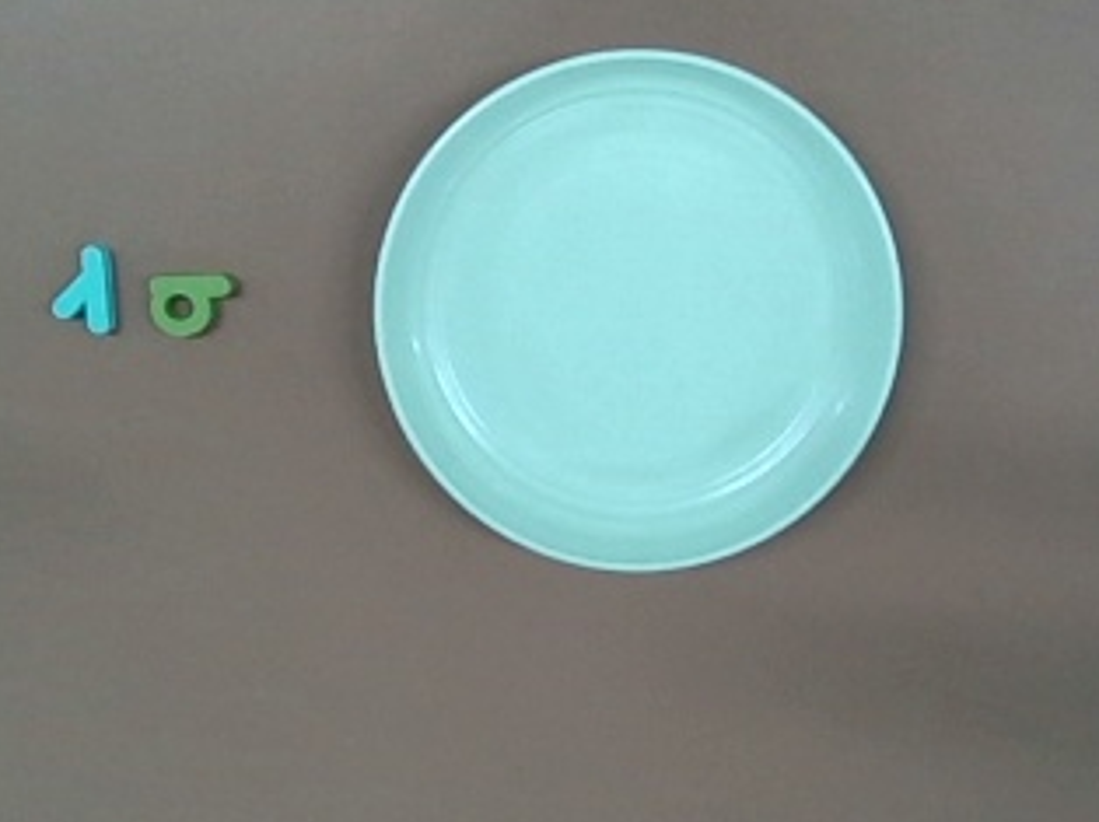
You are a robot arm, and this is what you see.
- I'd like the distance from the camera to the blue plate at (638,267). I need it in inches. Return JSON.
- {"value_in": 20.7}
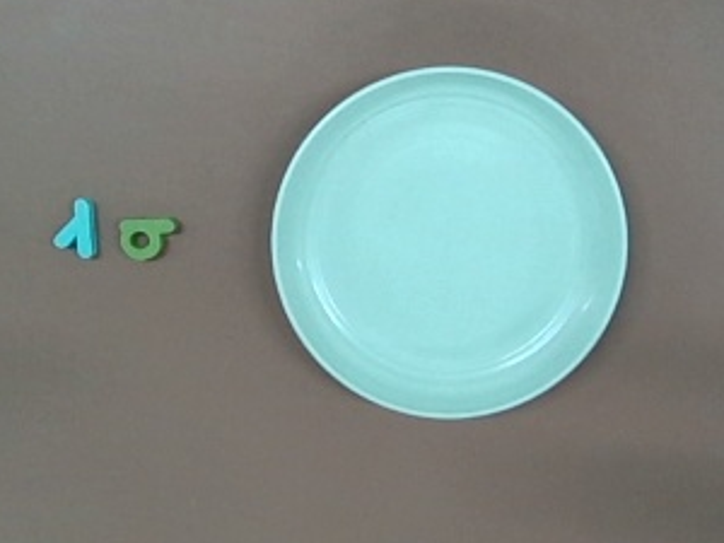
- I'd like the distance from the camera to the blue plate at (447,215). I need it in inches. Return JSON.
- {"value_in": 21.2}
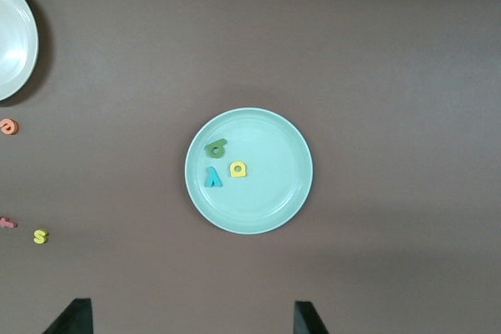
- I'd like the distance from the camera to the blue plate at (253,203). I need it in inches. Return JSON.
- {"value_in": 22.2}
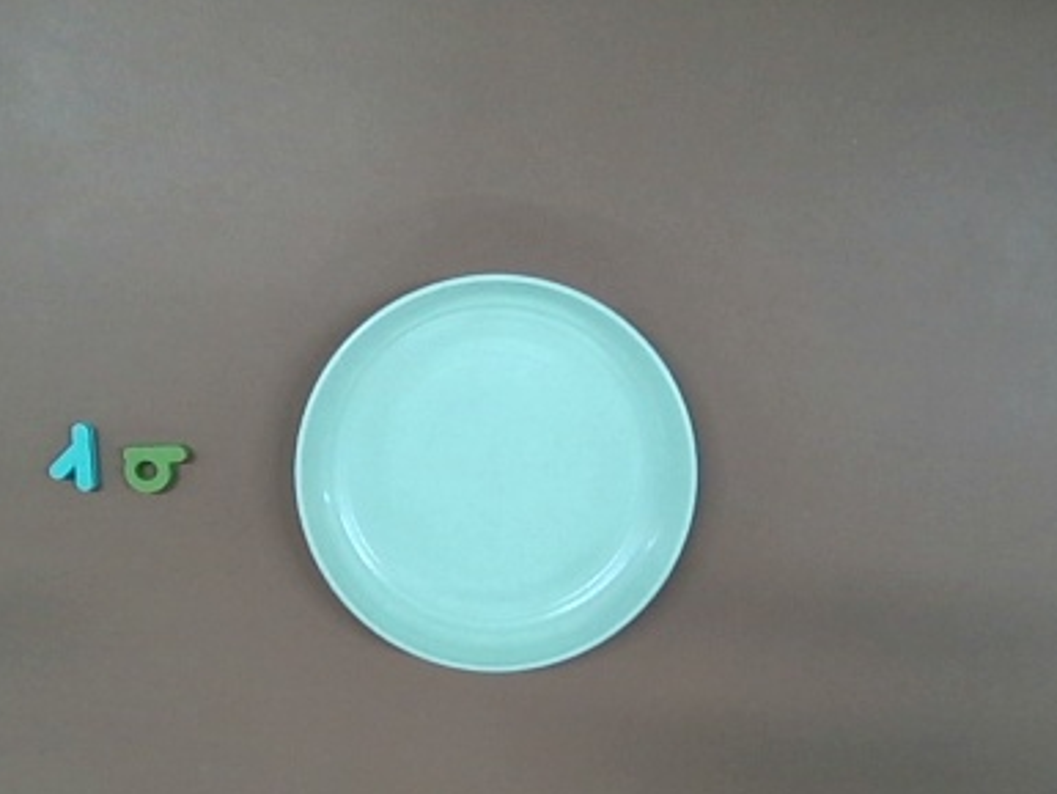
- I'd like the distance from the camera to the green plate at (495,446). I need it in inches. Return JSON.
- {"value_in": 21.4}
